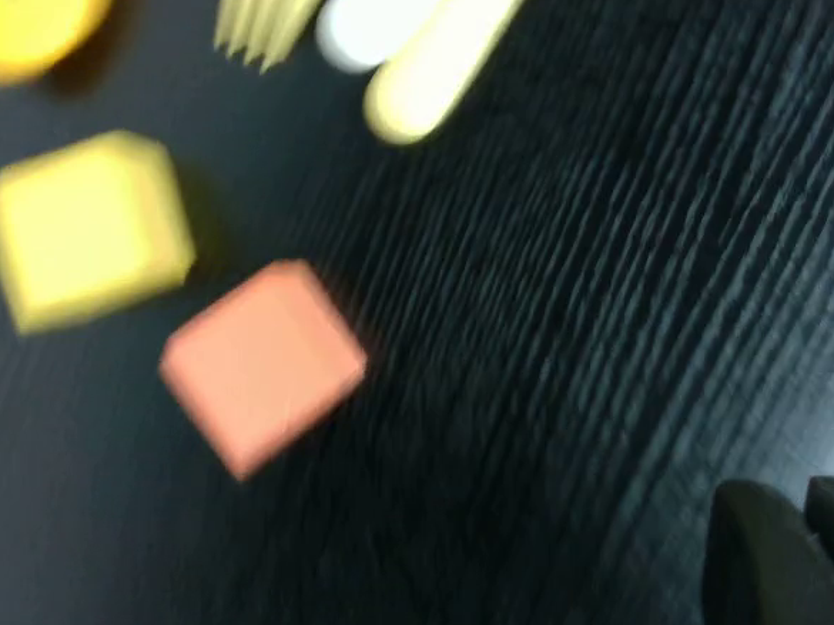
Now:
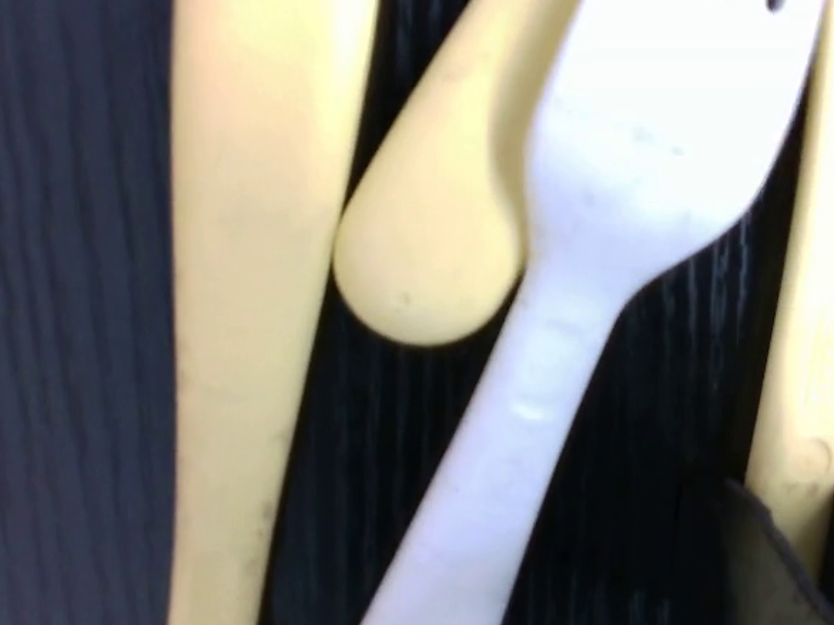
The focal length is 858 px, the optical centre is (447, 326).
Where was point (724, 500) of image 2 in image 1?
on the gripper
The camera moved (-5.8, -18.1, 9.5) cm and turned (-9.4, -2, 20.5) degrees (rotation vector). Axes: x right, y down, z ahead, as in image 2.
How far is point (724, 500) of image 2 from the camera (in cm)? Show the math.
In image 1: it moves with the camera, so can't triangulate
Depth by eye: about 10.2 cm
